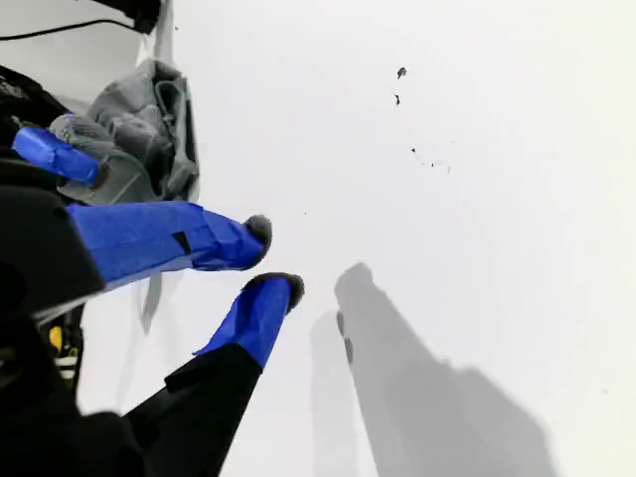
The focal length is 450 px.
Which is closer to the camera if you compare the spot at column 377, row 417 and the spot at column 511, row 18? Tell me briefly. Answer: the spot at column 511, row 18
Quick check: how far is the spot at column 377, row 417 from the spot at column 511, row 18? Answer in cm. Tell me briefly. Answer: Straight line: 11.6cm.
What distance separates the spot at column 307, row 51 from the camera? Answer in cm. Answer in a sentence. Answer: It's 20.7cm away.
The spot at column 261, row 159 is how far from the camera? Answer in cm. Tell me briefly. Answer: Close to 23.4cm.
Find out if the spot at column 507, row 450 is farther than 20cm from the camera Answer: nope
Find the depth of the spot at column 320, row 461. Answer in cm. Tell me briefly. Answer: 15.7cm or so.
